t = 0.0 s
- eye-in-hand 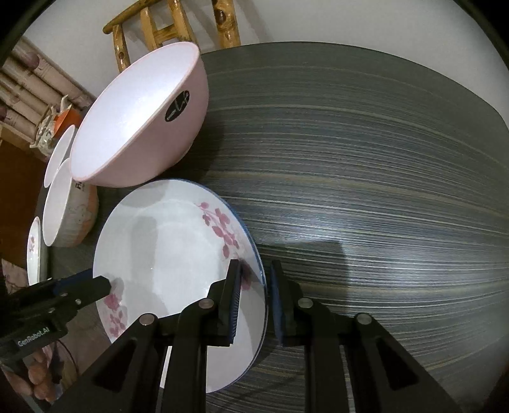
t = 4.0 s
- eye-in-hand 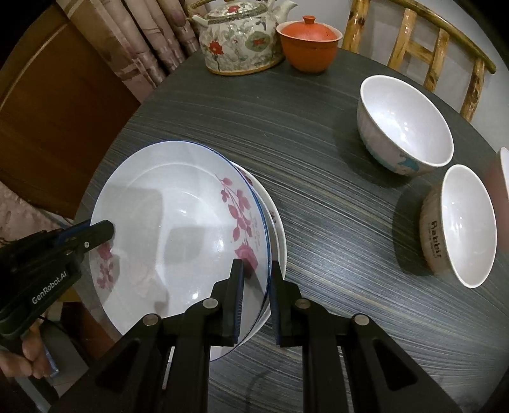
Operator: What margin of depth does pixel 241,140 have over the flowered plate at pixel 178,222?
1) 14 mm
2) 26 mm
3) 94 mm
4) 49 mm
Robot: 4) 49 mm
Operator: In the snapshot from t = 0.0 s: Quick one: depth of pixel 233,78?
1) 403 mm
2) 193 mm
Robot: 2) 193 mm
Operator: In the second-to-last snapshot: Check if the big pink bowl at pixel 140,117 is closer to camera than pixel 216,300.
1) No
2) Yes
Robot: 1) No
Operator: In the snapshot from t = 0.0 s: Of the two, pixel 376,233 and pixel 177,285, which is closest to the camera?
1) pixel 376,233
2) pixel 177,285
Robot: 1) pixel 376,233
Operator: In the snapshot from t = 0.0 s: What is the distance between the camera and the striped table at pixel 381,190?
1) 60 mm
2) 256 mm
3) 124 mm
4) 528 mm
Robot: 3) 124 mm
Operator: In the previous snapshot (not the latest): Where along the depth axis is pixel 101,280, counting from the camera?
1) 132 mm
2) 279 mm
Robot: 1) 132 mm
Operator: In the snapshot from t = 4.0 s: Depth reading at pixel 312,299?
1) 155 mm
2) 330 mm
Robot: 1) 155 mm
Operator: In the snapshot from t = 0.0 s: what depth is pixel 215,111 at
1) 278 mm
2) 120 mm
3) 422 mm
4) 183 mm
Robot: 4) 183 mm
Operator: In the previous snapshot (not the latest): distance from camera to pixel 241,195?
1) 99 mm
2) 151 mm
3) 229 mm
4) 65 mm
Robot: 2) 151 mm
